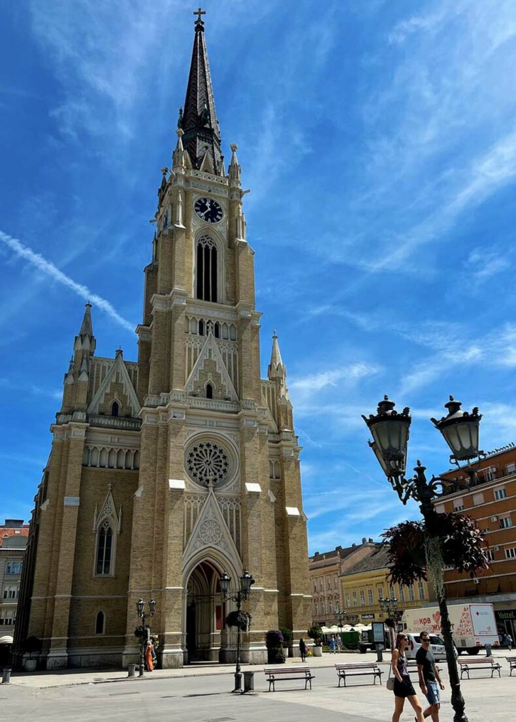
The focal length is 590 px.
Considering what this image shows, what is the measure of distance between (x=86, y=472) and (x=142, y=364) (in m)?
10.3

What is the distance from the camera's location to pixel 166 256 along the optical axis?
46500mm

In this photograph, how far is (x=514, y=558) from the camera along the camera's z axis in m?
46.7

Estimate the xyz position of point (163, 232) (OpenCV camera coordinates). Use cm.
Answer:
(-755, -1026, 4728)

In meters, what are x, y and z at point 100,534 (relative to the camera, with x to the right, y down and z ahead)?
(-10.50, 11.55, 39.38)

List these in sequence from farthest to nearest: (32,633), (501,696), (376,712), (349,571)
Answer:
(349,571) > (32,633) > (501,696) > (376,712)

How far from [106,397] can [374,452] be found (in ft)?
121

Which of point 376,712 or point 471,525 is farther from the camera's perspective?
point 376,712

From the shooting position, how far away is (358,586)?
75125 mm

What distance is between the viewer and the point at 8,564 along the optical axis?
75188 millimetres

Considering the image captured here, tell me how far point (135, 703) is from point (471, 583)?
4214 centimetres

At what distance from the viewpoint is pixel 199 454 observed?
4141 centimetres

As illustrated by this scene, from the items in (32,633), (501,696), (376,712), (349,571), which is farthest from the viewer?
(349,571)

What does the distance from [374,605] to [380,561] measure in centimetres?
507

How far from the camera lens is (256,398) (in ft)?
146

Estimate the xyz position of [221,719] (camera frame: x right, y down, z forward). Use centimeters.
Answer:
(-80, 791, 1305)

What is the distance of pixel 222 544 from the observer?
127 feet

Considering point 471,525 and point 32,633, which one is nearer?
point 471,525

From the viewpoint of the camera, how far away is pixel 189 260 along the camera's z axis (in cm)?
4703

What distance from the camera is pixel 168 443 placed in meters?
39.6

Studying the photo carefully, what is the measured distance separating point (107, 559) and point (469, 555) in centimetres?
3423

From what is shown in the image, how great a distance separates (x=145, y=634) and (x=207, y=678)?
534cm
